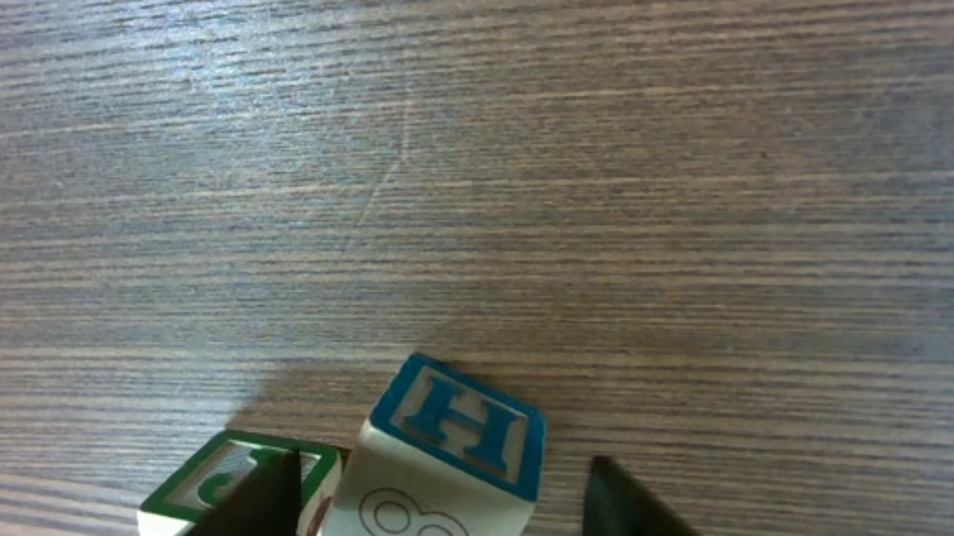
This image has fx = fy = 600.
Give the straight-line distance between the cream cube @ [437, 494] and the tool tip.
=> 0.4 cm
